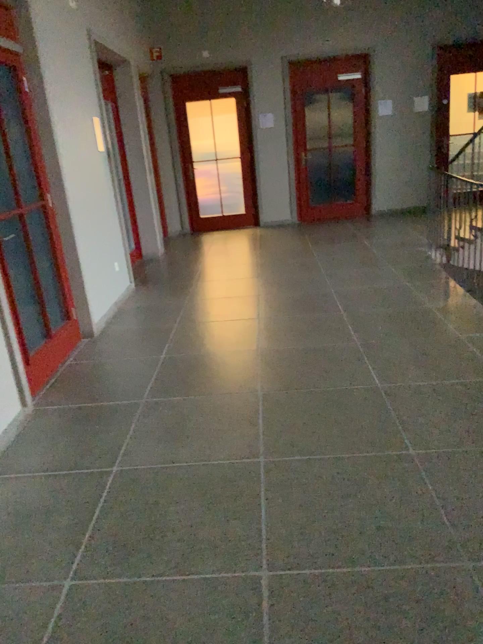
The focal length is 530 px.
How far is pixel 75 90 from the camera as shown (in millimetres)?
4480

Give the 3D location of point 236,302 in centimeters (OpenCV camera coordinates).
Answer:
(-4, -12, 481)

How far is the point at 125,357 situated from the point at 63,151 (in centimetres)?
166

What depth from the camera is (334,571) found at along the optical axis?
1.81m

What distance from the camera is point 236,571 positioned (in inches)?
72.8

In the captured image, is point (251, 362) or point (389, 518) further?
point (251, 362)

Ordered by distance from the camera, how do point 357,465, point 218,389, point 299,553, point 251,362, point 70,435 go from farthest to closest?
point 251,362
point 218,389
point 70,435
point 357,465
point 299,553

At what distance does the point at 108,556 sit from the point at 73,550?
15 cm

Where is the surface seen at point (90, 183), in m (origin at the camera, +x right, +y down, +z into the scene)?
(-1.31, -1.15, 4.68)

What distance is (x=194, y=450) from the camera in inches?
103

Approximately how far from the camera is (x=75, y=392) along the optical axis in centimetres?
331

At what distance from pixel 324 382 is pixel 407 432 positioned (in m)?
0.68

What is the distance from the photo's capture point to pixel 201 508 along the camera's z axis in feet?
7.16

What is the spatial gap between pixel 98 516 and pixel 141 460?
0.40 m

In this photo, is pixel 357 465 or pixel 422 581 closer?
pixel 422 581

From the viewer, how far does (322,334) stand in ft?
12.7

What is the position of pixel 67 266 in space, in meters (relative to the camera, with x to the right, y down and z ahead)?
(-1.29, -0.36, 4.00)

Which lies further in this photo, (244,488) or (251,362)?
(251,362)

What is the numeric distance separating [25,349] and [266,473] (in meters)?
1.71

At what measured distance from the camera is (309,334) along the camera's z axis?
3910 mm

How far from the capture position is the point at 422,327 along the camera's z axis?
3867mm

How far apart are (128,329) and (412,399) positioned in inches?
94.8

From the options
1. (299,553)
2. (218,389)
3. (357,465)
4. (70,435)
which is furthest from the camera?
(218,389)
